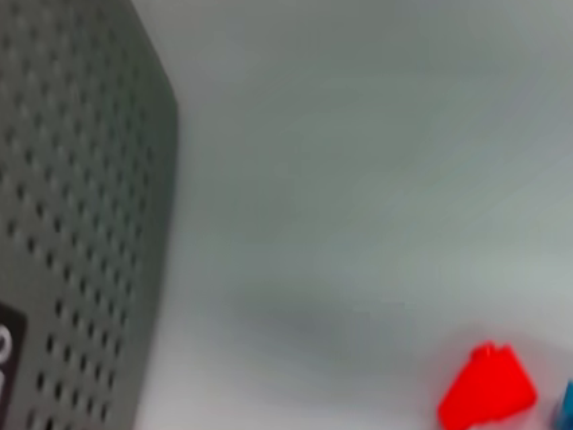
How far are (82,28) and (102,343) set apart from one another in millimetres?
94

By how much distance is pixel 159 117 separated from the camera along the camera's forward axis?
0.994ft

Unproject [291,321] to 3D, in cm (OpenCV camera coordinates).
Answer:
(0.2, 3.8, 29.3)

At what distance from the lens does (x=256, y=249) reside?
308 mm

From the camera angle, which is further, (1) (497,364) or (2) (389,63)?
(2) (389,63)

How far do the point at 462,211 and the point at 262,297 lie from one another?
0.262ft

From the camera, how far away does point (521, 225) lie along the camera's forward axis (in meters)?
0.293

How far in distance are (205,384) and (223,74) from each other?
0.131 metres

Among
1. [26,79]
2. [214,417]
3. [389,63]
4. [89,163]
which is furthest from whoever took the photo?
[389,63]

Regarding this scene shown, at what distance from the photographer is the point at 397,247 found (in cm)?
29.8

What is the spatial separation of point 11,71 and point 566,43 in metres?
0.216

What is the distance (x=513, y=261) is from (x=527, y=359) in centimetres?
3.5

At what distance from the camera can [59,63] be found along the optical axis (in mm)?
228

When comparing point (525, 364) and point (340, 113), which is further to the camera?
point (340, 113)

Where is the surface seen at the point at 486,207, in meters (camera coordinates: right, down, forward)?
(0.073, -0.003, 0.298)

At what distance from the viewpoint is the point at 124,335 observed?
0.263m

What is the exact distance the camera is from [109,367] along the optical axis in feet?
0.832

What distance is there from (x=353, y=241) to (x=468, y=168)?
0.170 ft

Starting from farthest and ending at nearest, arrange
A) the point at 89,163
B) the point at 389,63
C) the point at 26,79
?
the point at 389,63, the point at 89,163, the point at 26,79

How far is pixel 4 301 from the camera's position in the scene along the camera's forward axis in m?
0.199

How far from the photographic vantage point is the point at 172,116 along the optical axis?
31.8cm

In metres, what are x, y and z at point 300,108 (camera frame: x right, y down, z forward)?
(0.006, -0.043, 0.331)
